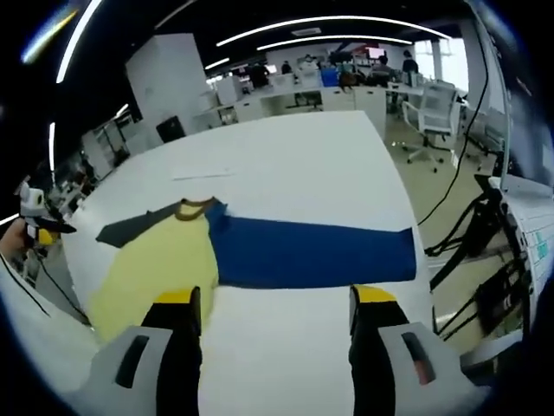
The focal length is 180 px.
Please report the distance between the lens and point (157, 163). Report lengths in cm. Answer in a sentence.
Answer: The depth of point (157, 163) is 89.7 cm.
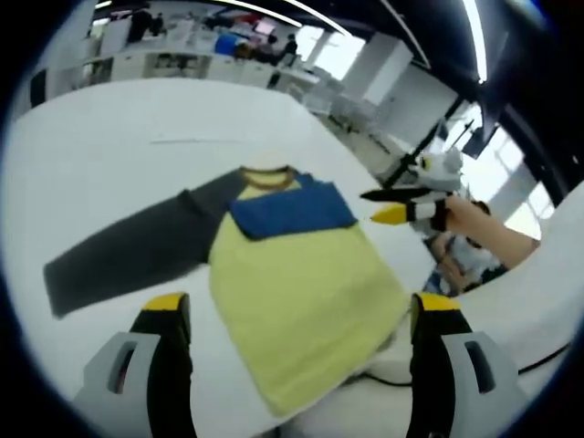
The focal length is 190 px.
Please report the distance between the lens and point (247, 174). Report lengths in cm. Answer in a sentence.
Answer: The depth of point (247, 174) is 40.1 cm.
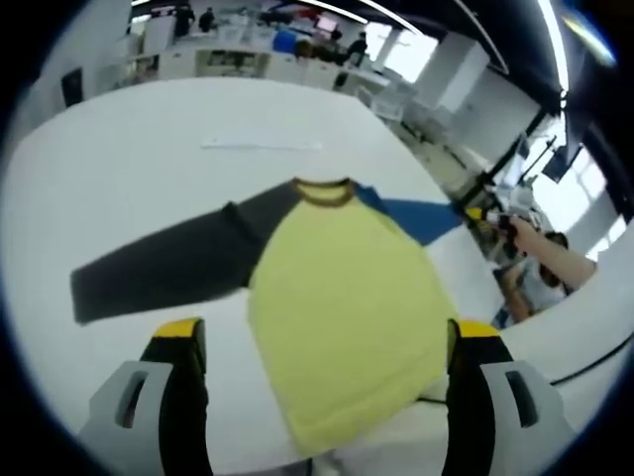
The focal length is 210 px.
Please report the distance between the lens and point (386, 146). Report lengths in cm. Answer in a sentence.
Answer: The depth of point (386, 146) is 69.9 cm.
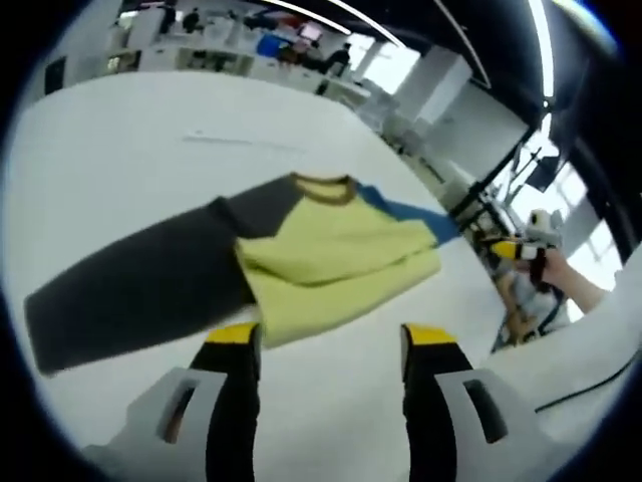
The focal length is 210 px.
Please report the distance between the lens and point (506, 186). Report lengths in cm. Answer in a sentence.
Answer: The depth of point (506, 186) is 61.1 cm.
